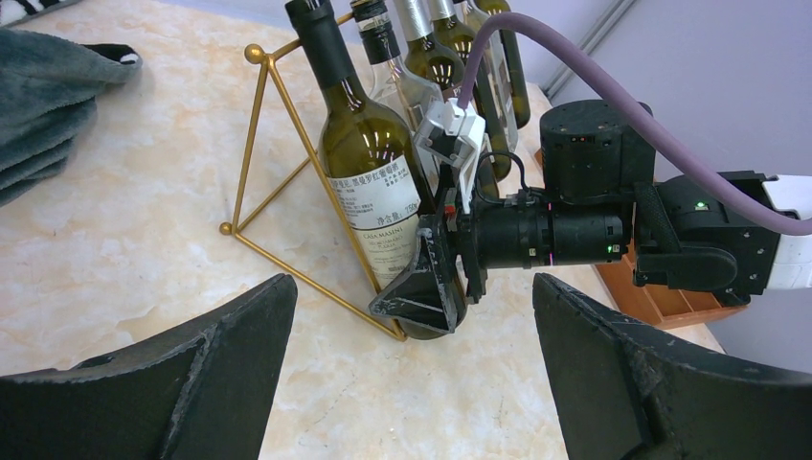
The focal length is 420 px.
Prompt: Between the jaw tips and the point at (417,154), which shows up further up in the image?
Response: The point at (417,154) is further up in the image.

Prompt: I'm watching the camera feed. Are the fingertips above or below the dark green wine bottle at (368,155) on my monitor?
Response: In the picture, the fingertips are below the dark green wine bottle at (368,155).

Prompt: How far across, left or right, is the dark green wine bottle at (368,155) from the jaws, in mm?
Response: My estimate is 32 mm to the left.

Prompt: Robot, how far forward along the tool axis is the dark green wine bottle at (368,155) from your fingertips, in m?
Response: 0.149 m ahead.

